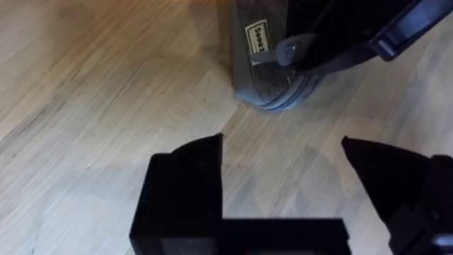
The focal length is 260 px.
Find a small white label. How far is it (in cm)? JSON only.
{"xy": [257, 29], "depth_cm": 23.0}
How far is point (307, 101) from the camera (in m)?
0.272
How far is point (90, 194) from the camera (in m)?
0.215
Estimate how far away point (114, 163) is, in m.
0.223
